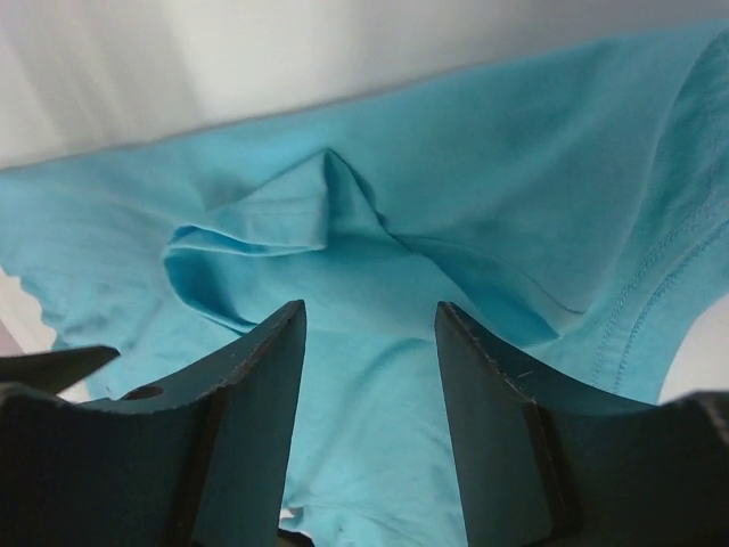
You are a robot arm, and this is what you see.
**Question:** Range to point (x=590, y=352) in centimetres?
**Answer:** Somewhere near 16 cm.

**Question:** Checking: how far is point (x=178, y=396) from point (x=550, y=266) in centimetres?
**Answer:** Best guess: 13 cm.

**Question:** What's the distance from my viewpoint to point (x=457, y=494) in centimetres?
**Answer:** Looks like 24 cm.

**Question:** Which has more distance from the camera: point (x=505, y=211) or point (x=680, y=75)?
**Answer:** Farther: point (x=505, y=211)

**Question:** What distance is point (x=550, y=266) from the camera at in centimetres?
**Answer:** Depth: 15 cm.

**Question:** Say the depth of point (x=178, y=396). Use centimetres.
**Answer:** 7 cm or so.

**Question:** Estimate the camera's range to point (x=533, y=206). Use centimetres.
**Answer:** The depth is 15 cm.

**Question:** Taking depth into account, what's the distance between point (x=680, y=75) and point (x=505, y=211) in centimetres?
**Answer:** Best guess: 6 cm.

